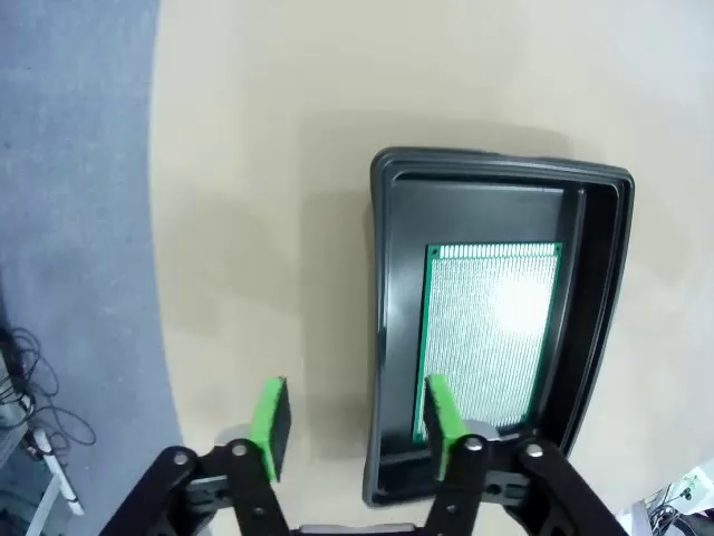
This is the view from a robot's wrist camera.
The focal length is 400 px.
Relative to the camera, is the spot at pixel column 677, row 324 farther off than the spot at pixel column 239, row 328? Yes
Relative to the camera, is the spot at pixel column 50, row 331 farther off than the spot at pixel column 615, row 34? Yes
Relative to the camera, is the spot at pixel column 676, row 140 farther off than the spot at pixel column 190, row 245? Yes
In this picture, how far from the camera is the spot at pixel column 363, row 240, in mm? Approximately 184 mm.
